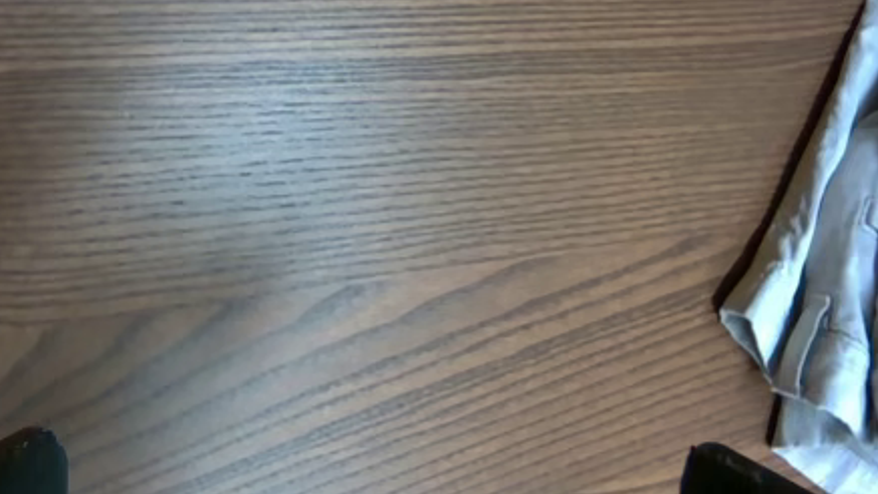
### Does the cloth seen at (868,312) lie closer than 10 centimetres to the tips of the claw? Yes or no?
No.

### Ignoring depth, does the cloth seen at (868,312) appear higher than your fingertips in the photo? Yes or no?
Yes.

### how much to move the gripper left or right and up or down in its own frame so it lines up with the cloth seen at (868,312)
Right: 25.9 centimetres; down: 11.4 centimetres.

